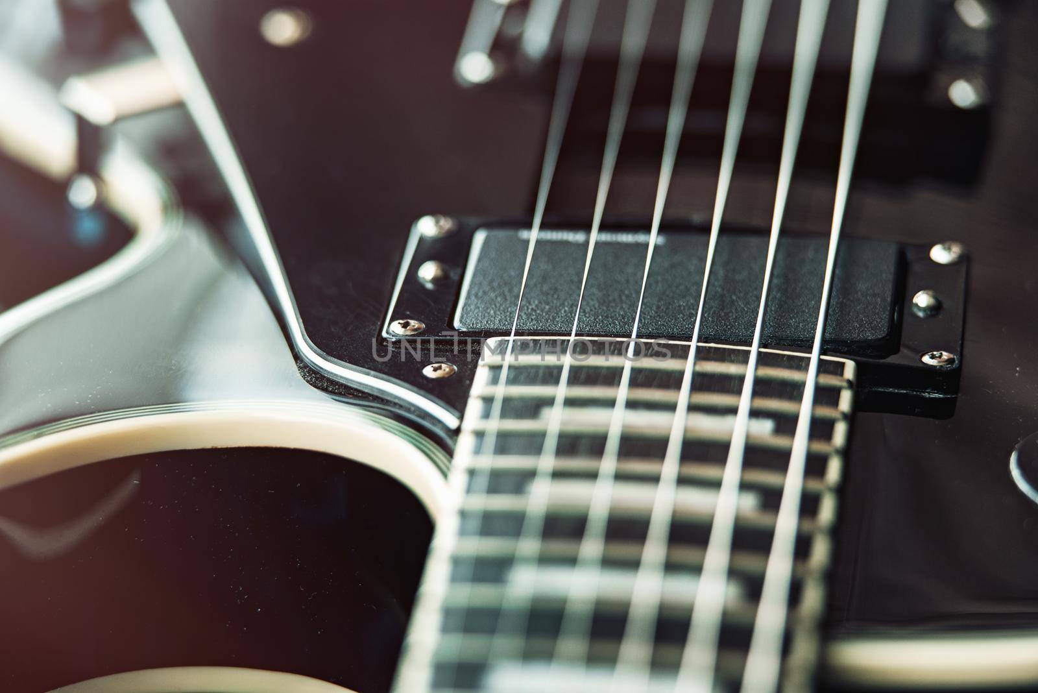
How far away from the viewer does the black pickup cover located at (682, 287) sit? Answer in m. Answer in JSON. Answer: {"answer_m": 0.259}
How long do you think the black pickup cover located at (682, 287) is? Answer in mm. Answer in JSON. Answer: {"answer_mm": 69}
